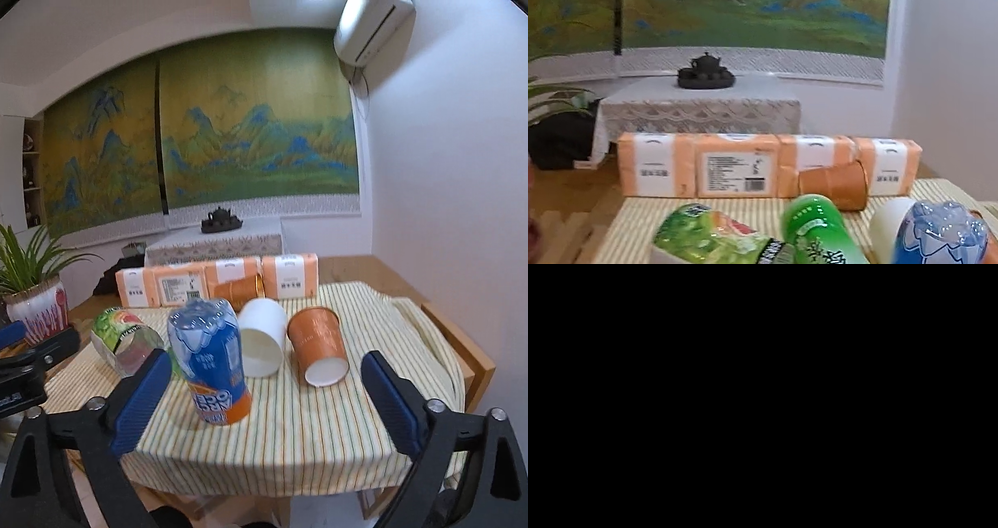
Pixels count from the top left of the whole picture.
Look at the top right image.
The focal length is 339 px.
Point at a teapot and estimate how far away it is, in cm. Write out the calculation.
Pixel: (707, 71)
Endpoints: (678, 72), (728, 70)
Apparent span = √((728 − 678)² + (72 − 70)²) = 50 px
Real span ≈ 21.2 cm
Distance = focal length × real span ÷ apparent span = 339 × 21.2 ÷ 50 = 143.7 cm
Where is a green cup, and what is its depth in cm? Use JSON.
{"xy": [827, 255], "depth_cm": 27.8}
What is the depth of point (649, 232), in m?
0.392
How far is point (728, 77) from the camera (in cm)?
135.0
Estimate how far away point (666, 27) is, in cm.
163.8
